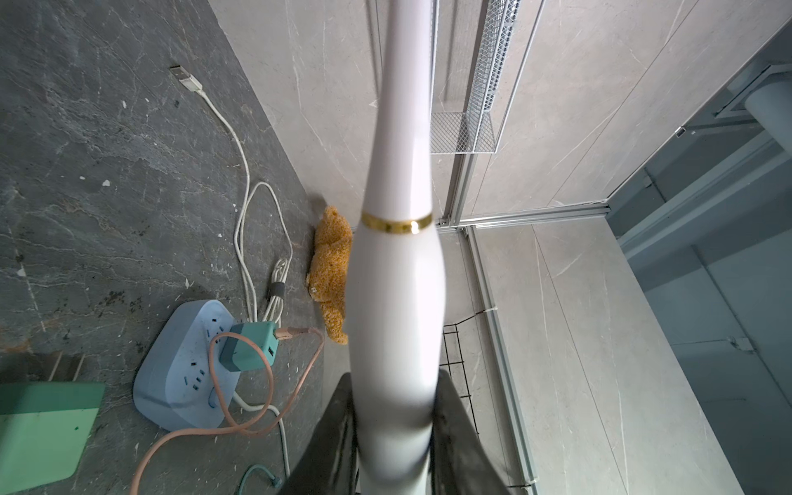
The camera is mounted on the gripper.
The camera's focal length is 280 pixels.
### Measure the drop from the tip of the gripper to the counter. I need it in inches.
roughly 8.4 inches

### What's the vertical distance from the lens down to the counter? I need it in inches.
roughly 8.6 inches

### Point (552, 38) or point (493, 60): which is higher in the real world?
point (552, 38)

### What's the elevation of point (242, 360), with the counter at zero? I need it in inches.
roughly 2.1 inches

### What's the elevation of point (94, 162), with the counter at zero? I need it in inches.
roughly 0.0 inches

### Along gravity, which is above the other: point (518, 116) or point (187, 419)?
point (518, 116)

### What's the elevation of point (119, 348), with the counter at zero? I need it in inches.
roughly 0.0 inches

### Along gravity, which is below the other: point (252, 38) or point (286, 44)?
point (252, 38)

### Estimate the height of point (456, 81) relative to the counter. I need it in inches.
roughly 13.9 inches

